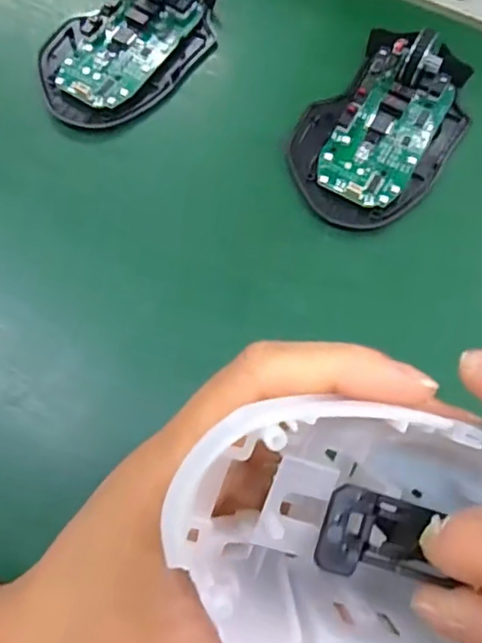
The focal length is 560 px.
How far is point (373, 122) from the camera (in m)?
0.266
